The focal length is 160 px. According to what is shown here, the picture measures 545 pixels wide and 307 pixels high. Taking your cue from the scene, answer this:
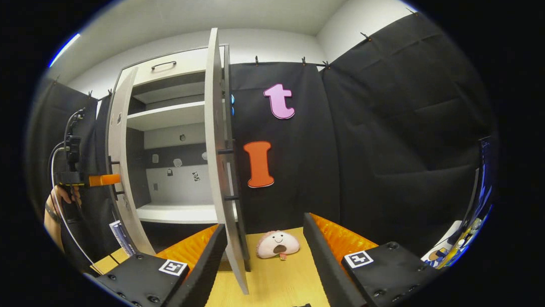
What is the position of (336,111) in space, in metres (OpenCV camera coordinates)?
(0.462, -0.338, 1.054)

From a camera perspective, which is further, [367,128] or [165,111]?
[367,128]

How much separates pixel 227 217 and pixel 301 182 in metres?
0.809

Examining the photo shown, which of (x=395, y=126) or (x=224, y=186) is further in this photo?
(x=395, y=126)

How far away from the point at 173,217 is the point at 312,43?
2553mm

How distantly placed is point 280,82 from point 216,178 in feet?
3.393

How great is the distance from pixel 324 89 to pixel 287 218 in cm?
111.2

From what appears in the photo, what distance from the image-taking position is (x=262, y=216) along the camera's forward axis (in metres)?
0.999

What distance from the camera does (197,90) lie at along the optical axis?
0.674m

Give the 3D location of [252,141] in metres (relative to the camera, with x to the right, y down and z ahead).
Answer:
(-0.127, -0.085, 1.005)

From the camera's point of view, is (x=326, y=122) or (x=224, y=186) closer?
(x=224, y=186)

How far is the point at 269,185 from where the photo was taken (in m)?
1.015

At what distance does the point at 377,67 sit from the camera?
26.38 inches

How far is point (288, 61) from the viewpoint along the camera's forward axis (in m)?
1.102

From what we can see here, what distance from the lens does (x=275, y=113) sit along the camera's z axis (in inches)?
40.73

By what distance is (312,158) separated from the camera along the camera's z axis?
41.61 inches

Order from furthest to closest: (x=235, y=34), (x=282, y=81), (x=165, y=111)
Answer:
1. (x=235, y=34)
2. (x=282, y=81)
3. (x=165, y=111)

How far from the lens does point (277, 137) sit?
40.69 inches

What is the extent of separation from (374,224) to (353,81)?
106.1 centimetres

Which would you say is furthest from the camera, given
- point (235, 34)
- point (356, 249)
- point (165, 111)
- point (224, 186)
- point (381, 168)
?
point (235, 34)

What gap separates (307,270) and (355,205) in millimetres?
593

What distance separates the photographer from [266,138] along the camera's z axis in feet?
3.350

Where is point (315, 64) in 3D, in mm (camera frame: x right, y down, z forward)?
(381, -846, 1131)
